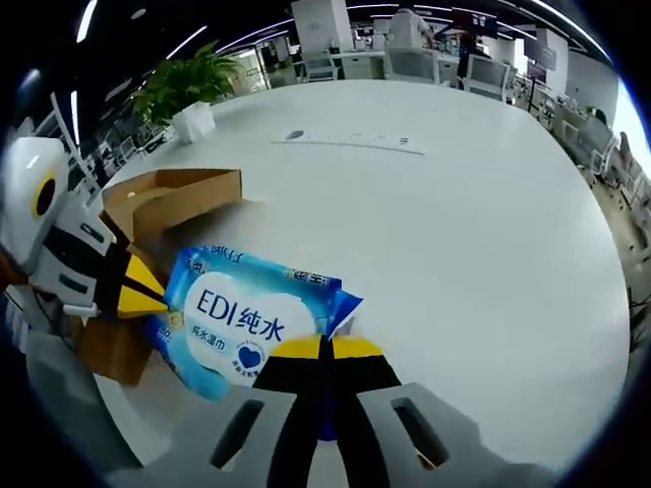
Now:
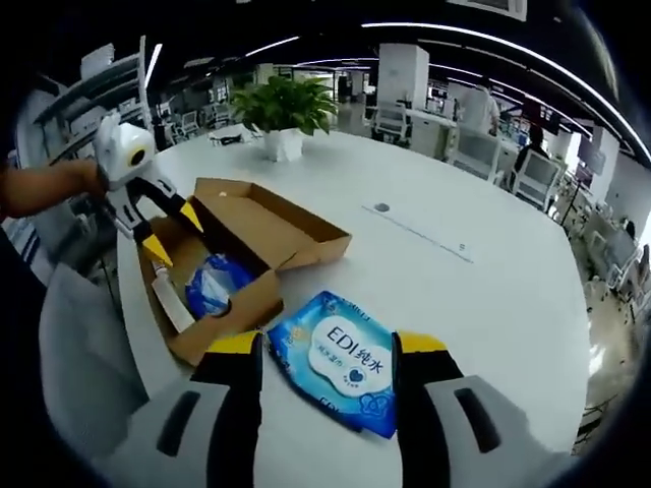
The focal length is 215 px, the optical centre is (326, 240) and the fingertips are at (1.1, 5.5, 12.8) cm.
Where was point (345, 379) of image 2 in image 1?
[237, 367]
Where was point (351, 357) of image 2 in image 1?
[233, 328]
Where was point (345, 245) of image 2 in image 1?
[235, 184]
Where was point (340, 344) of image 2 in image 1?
[214, 314]
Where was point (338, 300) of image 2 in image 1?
[200, 251]
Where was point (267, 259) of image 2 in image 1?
[127, 234]
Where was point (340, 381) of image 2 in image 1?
[232, 372]
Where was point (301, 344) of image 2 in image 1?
[179, 332]
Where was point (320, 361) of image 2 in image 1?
[201, 349]
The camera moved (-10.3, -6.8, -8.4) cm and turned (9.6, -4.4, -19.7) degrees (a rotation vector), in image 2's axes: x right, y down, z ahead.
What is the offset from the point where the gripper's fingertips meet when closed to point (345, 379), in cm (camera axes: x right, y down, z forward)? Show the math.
Match in image 1: (237, 367)
Lens distortion: too large to triangulate
Estimated depth ≈ 19.1 cm
Right of the camera ≈ 2.0 cm
Down from the camera ≈ 14.7 cm
From the fingertips = (right, down, depth) − fingertips = (2.0, 14.7, 19.1) − (1.1, 5.5, 12.8) = (0.9, 9.2, 6.3) cm
Would the fingertips close on that exact spot? no
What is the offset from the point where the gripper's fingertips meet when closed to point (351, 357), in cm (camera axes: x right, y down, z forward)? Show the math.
Match in image 1: (233, 328)
Lens distortion: too large to triangulate
Estimated depth ≈ 21.1 cm
Right of the camera ≈ 2.8 cm
Down from the camera ≈ 12.9 cm
From the fingertips = (right, down, depth) − fingertips = (2.8, 12.9, 21.1) − (1.1, 5.5, 12.8) = (1.7, 7.4, 8.3) cm
Would the fingertips close on that exact spot? no
